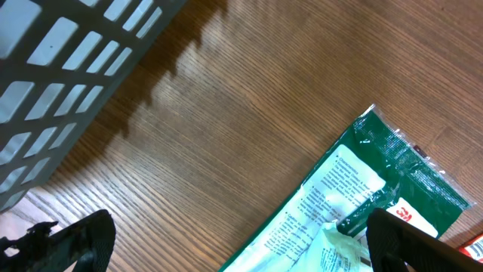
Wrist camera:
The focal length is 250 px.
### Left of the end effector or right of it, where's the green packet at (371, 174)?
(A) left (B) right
(B) right

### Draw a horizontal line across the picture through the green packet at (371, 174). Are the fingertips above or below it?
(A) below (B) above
(A) below

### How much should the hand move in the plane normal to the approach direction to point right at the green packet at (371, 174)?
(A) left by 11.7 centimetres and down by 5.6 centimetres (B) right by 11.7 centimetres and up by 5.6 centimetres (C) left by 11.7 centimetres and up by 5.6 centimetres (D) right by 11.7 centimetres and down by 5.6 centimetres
(D) right by 11.7 centimetres and down by 5.6 centimetres

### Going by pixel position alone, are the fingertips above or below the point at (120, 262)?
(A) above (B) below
(A) above

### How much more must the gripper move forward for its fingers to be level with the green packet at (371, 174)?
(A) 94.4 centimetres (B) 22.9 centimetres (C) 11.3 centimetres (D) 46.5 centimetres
(C) 11.3 centimetres

